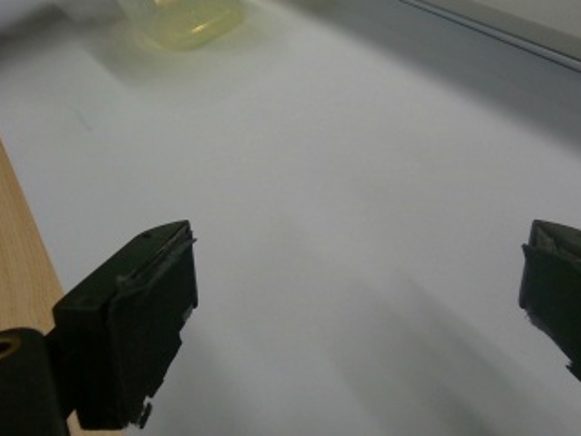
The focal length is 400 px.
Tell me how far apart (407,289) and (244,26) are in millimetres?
206

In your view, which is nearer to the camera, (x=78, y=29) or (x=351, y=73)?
(x=351, y=73)

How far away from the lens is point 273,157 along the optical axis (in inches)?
7.54

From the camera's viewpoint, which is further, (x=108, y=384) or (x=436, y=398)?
(x=436, y=398)

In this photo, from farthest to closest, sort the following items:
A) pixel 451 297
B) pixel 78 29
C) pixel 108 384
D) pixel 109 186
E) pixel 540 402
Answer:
pixel 78 29, pixel 109 186, pixel 451 297, pixel 540 402, pixel 108 384

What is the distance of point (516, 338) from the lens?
123 mm

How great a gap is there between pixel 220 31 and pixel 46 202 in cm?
14.9

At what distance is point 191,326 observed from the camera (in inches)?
6.02

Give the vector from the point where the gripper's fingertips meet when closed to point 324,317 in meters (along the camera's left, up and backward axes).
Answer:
(0.006, -0.030, -0.032)

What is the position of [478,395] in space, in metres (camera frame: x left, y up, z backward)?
(-0.058, -0.055, -0.117)

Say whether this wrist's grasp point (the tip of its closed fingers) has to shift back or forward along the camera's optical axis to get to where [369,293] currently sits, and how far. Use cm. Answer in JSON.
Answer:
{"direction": "forward", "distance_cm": 3.3}

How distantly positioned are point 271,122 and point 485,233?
0.384ft

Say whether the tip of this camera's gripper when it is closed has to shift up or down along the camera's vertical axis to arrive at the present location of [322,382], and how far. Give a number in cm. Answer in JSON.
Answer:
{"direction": "down", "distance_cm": 4.8}

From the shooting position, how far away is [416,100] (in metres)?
0.192

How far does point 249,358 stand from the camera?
0.141 meters

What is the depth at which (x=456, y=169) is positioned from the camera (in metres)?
0.164

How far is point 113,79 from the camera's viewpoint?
25.6 cm

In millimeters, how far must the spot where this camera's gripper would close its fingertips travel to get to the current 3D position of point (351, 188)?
64

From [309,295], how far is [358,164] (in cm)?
6.5

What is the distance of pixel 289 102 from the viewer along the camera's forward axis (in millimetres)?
211

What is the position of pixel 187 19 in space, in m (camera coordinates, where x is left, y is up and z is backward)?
(0.070, 0.137, -0.278)

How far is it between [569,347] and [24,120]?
0.947 feet

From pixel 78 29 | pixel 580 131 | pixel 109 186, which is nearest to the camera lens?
pixel 580 131

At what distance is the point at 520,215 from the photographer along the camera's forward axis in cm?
14.6

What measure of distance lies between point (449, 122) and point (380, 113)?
33mm

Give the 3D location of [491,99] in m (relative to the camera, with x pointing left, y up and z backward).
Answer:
(-0.097, 0.057, -0.182)

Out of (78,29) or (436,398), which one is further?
(78,29)
